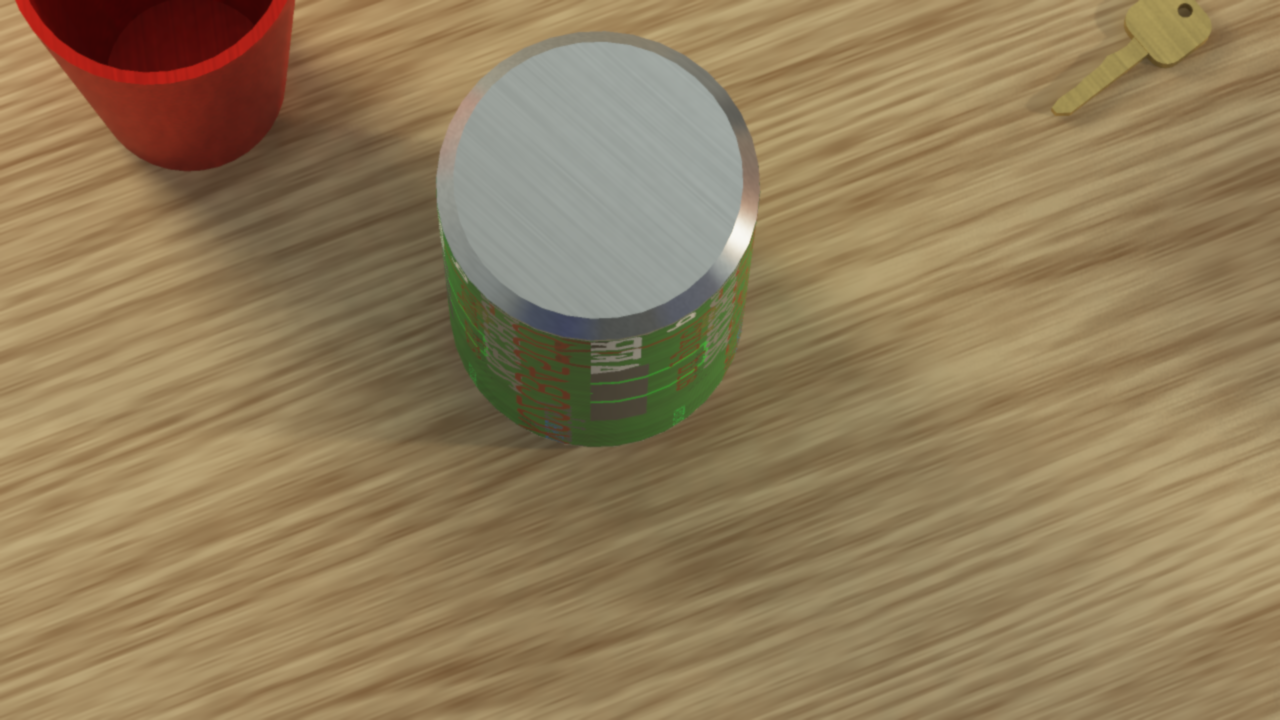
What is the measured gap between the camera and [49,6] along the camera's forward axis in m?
1.01

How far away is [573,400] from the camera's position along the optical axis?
1.00 m

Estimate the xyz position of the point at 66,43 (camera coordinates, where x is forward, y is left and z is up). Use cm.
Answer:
(102.0, 14.0, 7.7)

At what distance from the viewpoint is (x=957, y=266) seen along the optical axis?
106.4 cm

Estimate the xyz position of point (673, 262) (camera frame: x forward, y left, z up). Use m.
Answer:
(0.949, -0.008, 0.022)

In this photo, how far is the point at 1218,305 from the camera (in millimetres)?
1062

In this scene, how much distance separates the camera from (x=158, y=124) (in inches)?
39.87

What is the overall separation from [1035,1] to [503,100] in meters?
0.19

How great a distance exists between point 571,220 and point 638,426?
9.5 centimetres

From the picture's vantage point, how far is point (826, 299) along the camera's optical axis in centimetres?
106.1

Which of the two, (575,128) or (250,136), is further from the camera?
(250,136)

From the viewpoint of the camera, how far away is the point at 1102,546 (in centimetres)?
104.6

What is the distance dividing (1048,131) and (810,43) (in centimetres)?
6.5

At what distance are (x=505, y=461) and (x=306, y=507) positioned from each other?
5.1cm

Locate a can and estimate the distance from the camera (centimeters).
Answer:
(597, 236), 95.0 centimeters

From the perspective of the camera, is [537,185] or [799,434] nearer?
[537,185]

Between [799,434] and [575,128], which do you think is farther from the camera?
[799,434]

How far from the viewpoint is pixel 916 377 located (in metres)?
1.06
